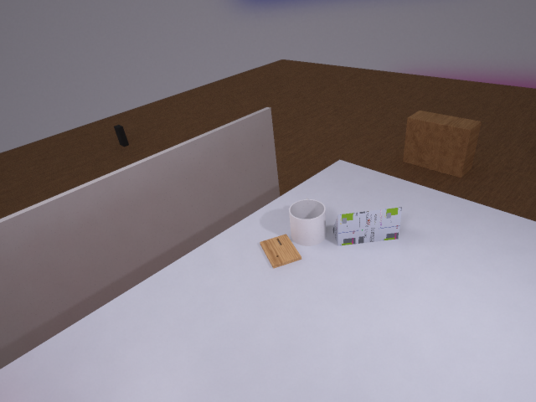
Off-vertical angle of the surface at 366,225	0 degrees
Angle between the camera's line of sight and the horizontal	33 degrees
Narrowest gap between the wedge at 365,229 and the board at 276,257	3.8in
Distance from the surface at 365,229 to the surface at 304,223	5.7in
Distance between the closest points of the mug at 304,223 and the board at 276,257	0.3in
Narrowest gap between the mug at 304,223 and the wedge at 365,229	0.7in
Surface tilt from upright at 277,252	90 degrees
